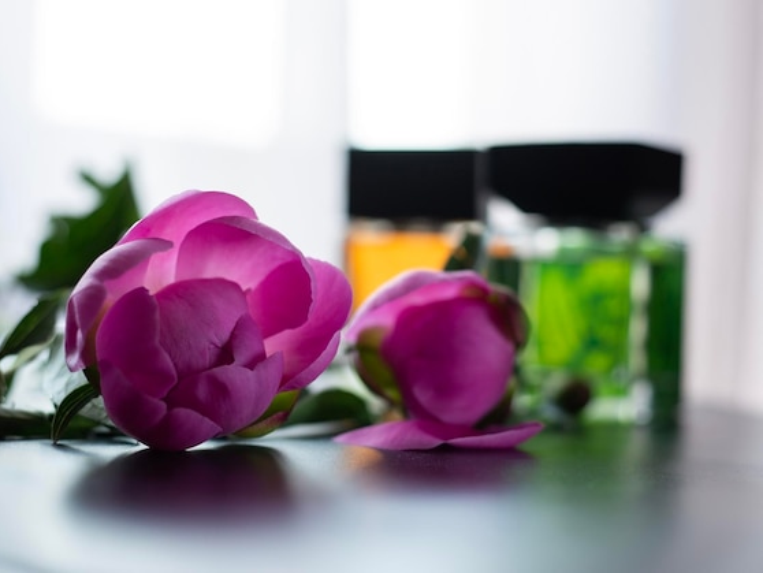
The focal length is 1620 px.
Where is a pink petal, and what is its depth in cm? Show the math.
Position in the image: (436, 436)
Edge pixels: (335, 436), (540, 428)
Size in pixels = √((540 − 335)² + (436 − 428)²) = 205 px
Physical size ≈ 5.8 cm
Depth = focal length × physical size ÷ size in pixels = 1620 × 5.8 ÷ 205 = 45.8 cm
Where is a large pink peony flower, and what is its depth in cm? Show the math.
Position in the image: (203, 323)
Edge pixels: (69, 356), (347, 287)
Size in pixels = √((347 − 69)² + (356 − 287)²) = 286 px
Physical size ≈ 7.1 cm
Depth = focal length × physical size ÷ size in pixels = 1620 × 7.1 ÷ 286 = 40.2 cm
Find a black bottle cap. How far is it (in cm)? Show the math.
Position in the image: (585, 179)
Edge pixels: (487, 175), (680, 183)
Size in pixels = √((680 − 487)² + (183 − 175)²) = 193 px
Physical size ≈ 7.5 cm
Depth = focal length × physical size ÷ size in pixels = 1620 × 7.5 ÷ 193 = 63.0 cm
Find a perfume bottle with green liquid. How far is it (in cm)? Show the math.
Position in the image: (591, 278)
Edge pixels: (566, 144), (616, 420)
Size in pixels = √((616 − 566)² + (420 − 144)²) = 280 px
Physical size ≈ 11.2 cm
Depth = focal length × physical size ÷ size in pixels = 1620 × 11.2 ÷ 280 = 64.8 cm
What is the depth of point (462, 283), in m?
0.476
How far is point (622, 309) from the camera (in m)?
0.642
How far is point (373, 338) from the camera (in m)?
0.476
